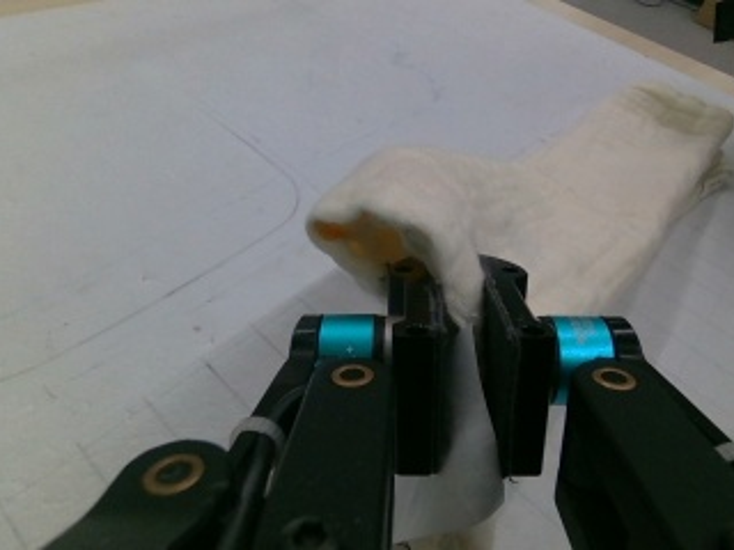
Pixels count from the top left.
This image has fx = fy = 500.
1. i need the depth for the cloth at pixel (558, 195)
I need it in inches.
It's 8.5 in away.
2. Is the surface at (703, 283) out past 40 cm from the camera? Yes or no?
No.
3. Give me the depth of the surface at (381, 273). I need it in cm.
Depth: 11.4 cm.
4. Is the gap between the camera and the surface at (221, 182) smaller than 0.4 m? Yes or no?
Yes.
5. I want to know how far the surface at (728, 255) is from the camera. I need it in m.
It's roughly 0.230 m from the lens.
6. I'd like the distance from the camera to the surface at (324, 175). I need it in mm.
235 mm.
